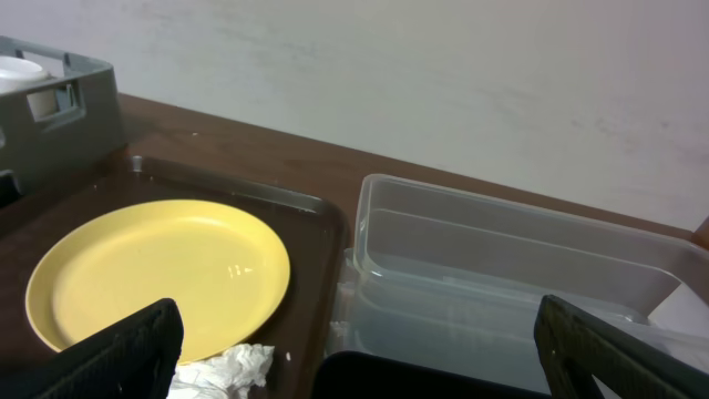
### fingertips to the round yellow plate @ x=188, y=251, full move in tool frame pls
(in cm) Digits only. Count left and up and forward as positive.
15, -11, 20

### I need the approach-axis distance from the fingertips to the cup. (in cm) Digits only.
30

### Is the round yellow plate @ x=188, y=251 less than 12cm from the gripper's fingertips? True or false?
false

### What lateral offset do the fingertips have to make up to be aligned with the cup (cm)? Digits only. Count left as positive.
33

